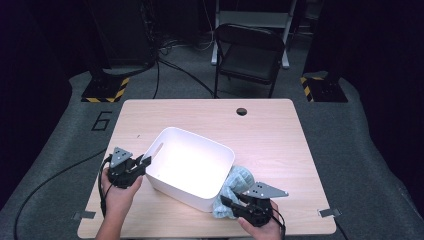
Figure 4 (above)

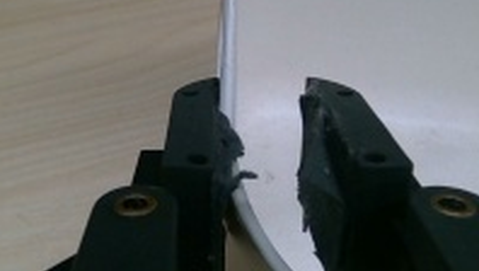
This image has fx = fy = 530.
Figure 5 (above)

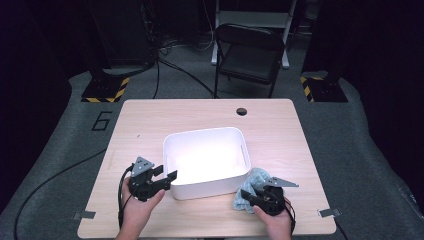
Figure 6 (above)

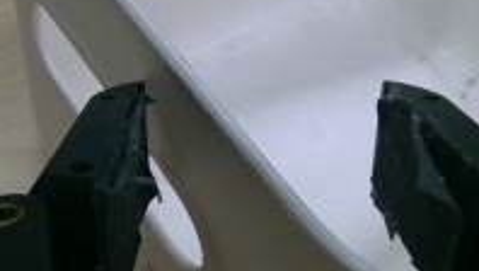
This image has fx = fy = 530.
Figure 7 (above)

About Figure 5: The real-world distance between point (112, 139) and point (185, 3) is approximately 120 mm.
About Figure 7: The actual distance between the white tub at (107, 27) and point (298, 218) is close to 62 mm.
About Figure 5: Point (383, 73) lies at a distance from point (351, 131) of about 202 mm.
